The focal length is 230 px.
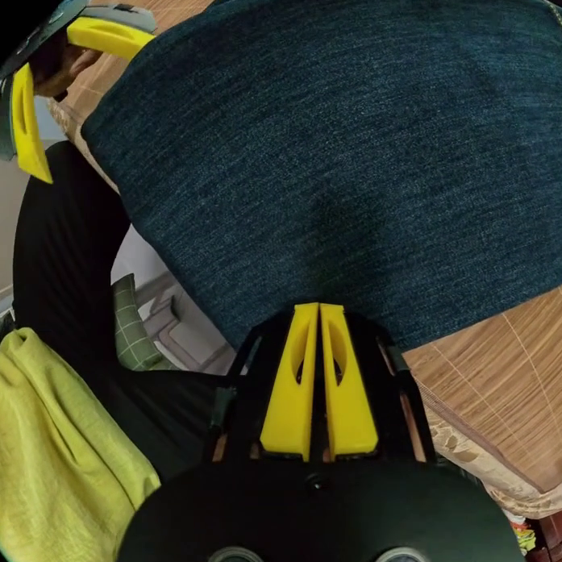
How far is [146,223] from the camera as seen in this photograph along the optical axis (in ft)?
0.568

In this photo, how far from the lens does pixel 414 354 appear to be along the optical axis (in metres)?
0.150

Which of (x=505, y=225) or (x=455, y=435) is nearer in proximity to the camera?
(x=505, y=225)

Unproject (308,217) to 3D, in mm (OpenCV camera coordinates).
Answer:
(16, -40, 138)

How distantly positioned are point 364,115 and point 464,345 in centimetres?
18.0

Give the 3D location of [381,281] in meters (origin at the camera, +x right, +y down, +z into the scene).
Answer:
(0.064, -0.001, 0.134)

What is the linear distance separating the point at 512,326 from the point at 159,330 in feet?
3.044

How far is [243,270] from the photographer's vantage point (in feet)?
0.523

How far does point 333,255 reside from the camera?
139mm

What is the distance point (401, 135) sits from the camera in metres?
0.109

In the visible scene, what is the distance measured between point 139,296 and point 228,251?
429mm

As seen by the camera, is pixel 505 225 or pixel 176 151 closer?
pixel 505 225

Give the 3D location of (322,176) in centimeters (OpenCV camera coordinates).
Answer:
(2.3, -6.4, 12.9)

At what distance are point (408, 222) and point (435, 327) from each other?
0.074 m

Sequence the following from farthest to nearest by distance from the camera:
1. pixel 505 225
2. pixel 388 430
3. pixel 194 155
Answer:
pixel 194 155 → pixel 505 225 → pixel 388 430

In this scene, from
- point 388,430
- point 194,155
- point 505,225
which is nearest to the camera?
point 388,430

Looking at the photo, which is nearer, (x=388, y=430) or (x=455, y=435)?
(x=388, y=430)

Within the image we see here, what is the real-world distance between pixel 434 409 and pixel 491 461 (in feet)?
0.633

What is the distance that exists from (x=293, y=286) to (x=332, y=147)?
92mm

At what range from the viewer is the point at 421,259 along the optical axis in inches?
4.84

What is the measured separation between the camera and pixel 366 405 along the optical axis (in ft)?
0.199

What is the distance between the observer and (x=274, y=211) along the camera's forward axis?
14.3 cm

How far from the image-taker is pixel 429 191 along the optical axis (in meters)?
0.112
